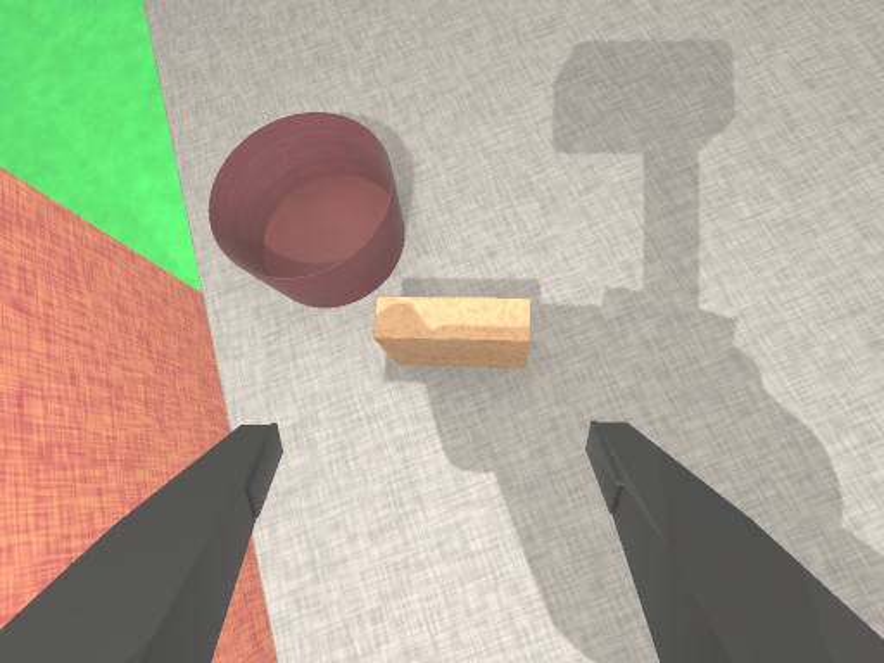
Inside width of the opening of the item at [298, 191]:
122 mm
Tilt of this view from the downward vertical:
19°
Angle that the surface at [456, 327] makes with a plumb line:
90°
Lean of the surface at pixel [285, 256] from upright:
90°
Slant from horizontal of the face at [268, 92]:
0°
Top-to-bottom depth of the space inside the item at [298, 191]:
63 mm
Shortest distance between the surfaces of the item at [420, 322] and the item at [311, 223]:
32 mm
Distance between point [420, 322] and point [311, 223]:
160 mm
